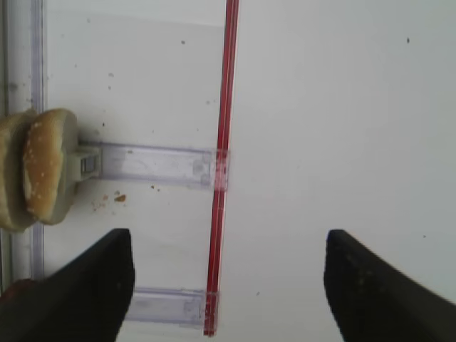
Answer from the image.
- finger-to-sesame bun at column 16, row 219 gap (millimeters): 190
